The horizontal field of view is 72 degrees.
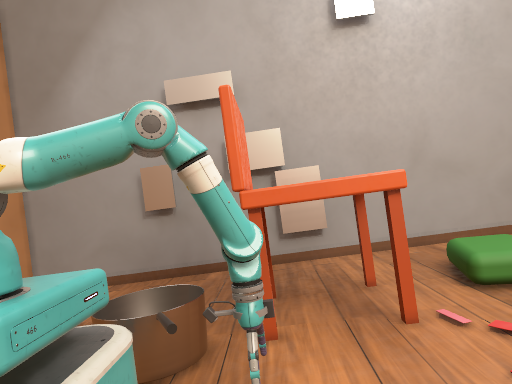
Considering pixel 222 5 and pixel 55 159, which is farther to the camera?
pixel 222 5

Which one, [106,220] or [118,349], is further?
[106,220]

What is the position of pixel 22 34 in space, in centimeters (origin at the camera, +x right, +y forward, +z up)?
(-158.7, 238.4, 107.1)

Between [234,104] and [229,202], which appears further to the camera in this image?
[234,104]

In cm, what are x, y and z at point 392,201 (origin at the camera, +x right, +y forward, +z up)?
(42.5, 109.3, -3.0)

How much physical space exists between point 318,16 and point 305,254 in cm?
155.6

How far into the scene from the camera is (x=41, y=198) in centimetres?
237.0

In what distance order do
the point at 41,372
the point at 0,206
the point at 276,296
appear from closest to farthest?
the point at 41,372 → the point at 0,206 → the point at 276,296

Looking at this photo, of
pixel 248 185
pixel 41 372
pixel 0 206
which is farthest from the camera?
pixel 248 185

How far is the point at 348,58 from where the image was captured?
2283 mm

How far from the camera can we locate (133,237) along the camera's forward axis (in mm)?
2339

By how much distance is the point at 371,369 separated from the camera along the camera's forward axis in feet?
2.811

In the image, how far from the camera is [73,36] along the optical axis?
2.367 metres

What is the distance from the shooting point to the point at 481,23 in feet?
7.368

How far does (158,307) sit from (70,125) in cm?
166.5

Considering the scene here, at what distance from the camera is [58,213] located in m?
2.364

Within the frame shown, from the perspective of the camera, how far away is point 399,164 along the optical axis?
2.263 meters

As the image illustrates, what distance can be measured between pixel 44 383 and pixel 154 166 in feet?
6.154

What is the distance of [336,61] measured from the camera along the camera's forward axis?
2286 millimetres

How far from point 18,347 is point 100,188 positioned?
2.056m

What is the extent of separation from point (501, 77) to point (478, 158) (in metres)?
0.537

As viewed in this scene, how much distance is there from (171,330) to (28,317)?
0.326 metres

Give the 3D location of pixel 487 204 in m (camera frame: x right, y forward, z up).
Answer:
(1.476, 2.236, -0.080)
